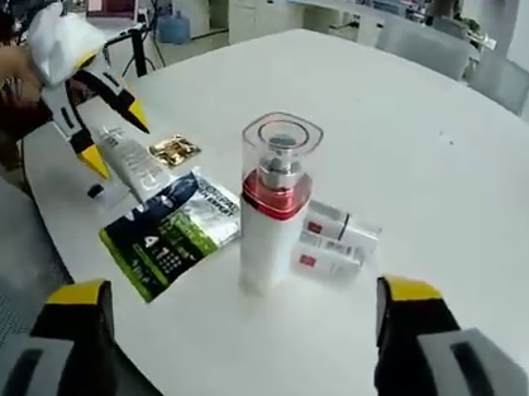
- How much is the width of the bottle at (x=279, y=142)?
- 1.6in.
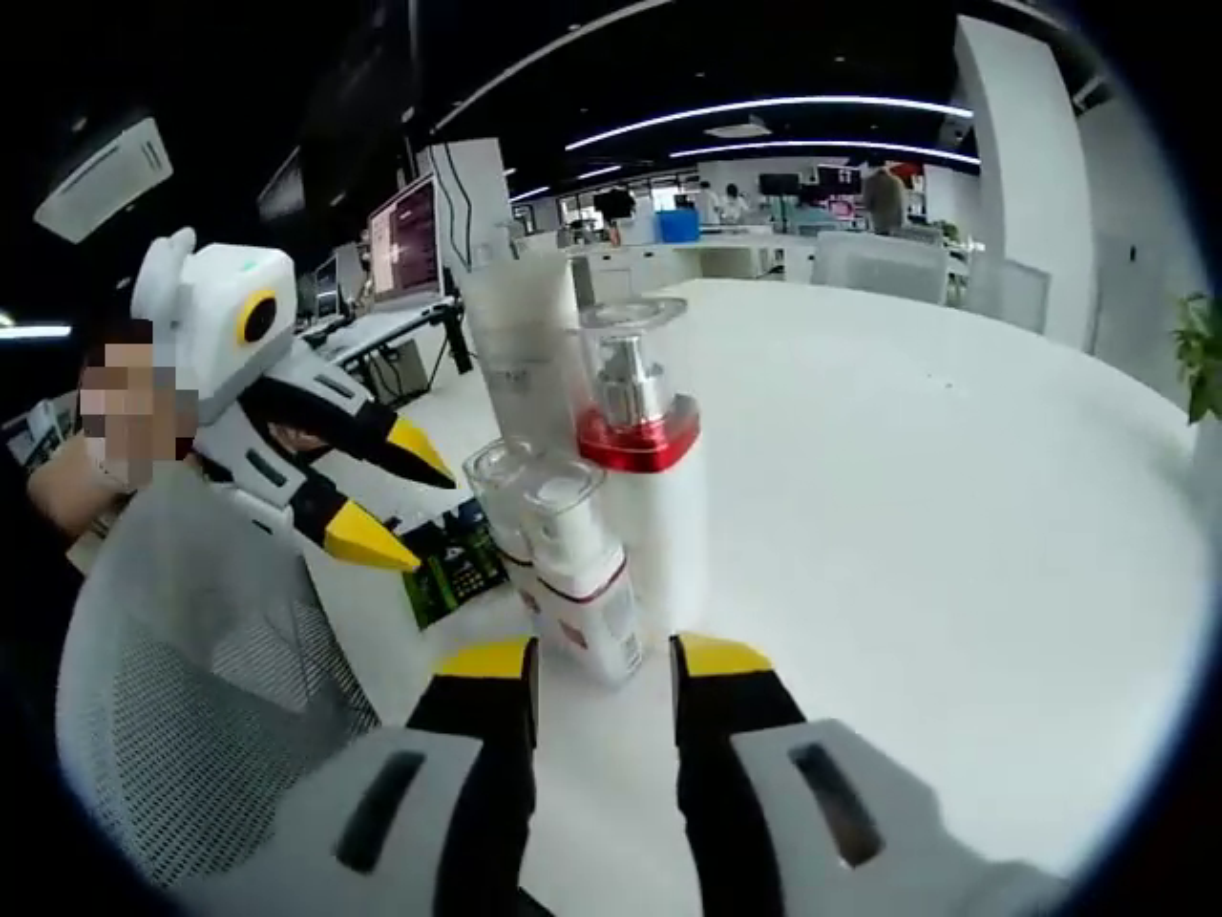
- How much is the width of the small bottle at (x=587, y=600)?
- 1.3in.
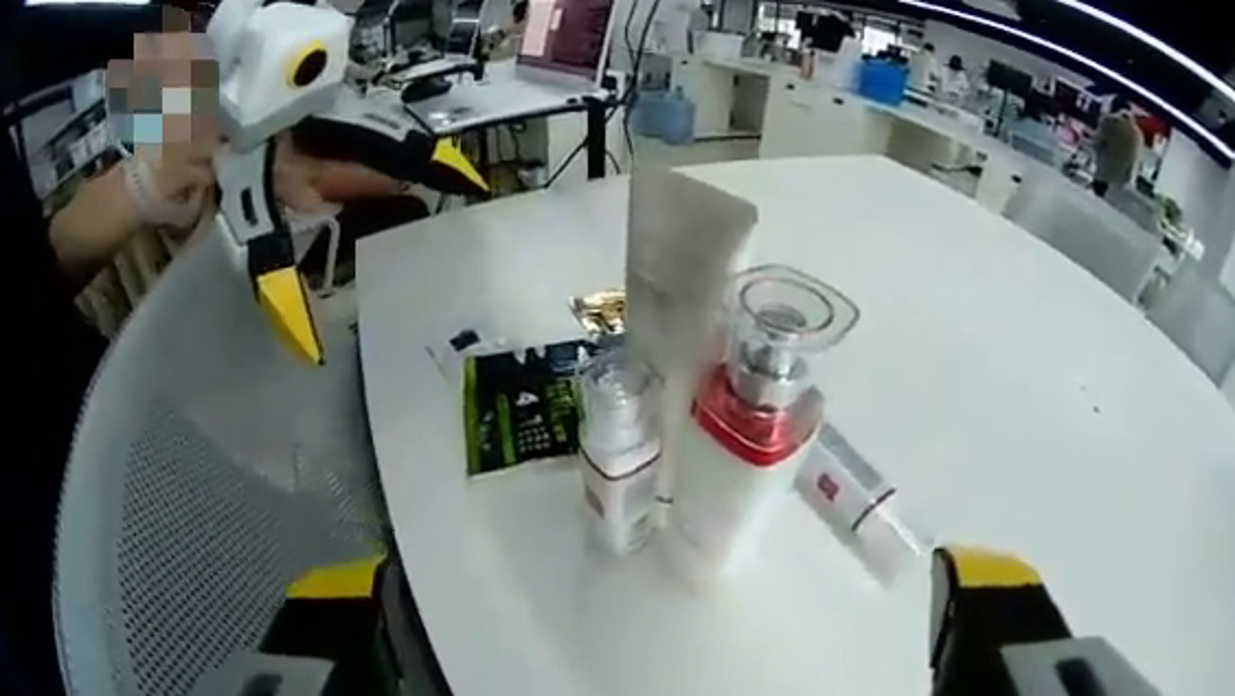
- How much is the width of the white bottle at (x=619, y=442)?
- 1.2in.
